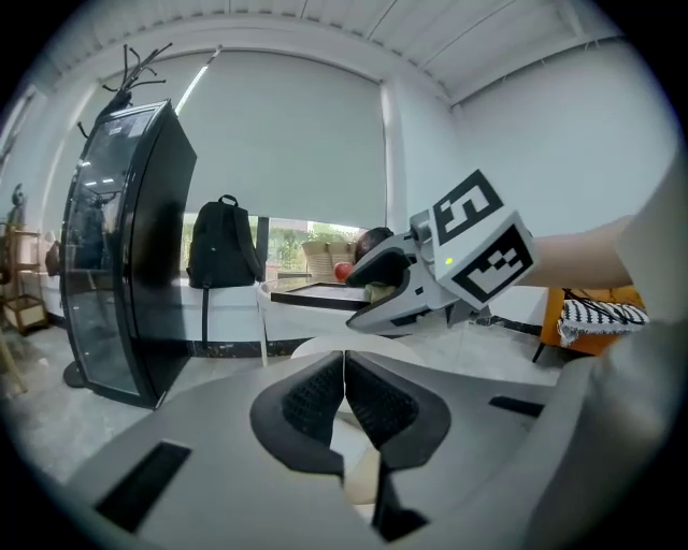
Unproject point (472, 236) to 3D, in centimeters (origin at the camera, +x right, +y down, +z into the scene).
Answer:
(7.9, -2.1, 8.5)

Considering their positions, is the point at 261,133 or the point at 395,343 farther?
the point at 261,133

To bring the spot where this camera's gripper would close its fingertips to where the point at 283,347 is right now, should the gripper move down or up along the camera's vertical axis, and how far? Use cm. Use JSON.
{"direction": "down", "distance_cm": 37.9}

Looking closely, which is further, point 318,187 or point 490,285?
point 318,187

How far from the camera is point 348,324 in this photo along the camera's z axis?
0.191 meters

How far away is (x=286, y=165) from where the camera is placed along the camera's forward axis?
3.214 ft

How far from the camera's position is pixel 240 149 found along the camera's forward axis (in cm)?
84.1

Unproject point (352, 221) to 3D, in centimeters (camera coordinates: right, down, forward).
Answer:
(5.8, -37.1, 119.3)

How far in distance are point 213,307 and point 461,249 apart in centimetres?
96.4

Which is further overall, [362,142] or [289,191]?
[362,142]

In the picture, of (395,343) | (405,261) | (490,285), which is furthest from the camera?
(395,343)

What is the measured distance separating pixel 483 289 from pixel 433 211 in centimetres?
7.8

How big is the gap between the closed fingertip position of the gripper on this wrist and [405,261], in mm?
117

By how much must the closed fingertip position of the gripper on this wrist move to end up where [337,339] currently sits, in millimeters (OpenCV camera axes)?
(-40, 255, 581)

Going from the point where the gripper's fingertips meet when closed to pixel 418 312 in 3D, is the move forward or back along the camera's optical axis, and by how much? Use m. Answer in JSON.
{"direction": "forward", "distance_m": 0.029}

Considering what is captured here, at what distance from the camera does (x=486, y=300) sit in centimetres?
10.5

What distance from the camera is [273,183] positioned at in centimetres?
95.6

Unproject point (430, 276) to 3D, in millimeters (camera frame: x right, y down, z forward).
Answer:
(79, 5, 139)

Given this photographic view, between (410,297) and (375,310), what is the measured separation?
1.57 inches

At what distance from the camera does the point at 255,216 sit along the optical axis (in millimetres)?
948

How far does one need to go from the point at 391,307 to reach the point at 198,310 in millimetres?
950

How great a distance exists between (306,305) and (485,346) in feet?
4.589

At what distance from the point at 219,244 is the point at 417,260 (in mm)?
874

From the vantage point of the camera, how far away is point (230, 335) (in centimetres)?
72.2

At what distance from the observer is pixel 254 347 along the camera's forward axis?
2.533 ft

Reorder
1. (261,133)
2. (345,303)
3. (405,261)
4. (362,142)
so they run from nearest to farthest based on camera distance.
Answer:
1. (405,261)
2. (345,303)
3. (261,133)
4. (362,142)

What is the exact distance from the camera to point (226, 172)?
82.3cm
